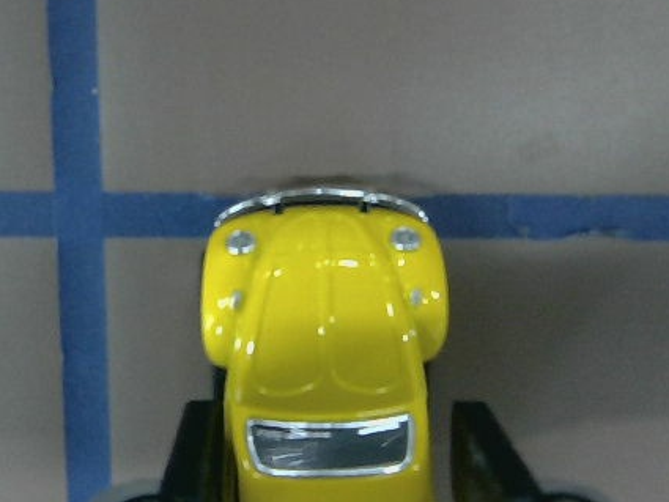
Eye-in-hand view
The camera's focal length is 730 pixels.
Q: Is moving up or moving down in the wrist cam view what aims the gripper at the car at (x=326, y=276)?
A: Up.
